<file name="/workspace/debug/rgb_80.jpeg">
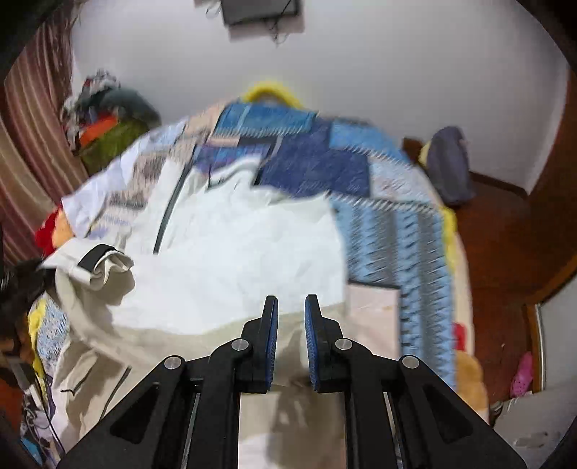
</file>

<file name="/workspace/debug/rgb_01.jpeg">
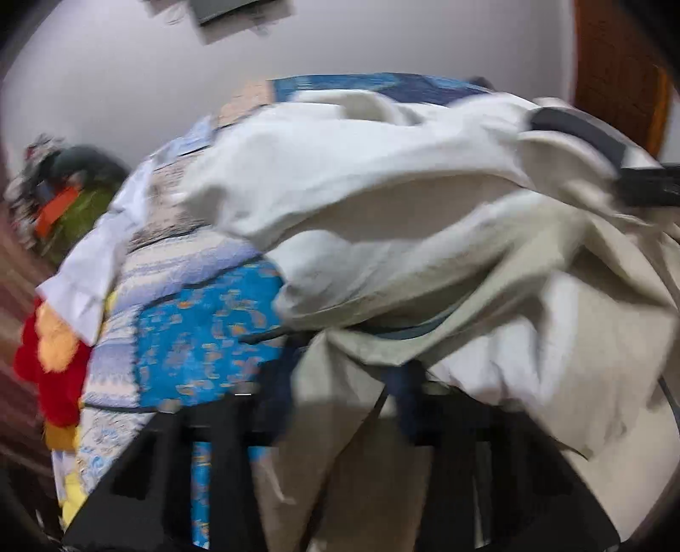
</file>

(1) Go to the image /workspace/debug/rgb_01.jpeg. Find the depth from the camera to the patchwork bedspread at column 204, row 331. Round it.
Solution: 21 centimetres
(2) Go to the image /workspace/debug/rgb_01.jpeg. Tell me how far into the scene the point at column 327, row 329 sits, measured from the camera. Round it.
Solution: 10 centimetres
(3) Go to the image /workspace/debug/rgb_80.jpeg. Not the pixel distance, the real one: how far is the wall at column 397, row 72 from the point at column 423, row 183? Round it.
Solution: 102 centimetres
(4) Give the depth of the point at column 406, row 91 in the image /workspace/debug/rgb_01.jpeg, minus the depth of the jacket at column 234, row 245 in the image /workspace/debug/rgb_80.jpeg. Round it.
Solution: 17 centimetres
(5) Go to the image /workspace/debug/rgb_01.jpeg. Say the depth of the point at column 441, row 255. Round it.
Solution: 9 centimetres
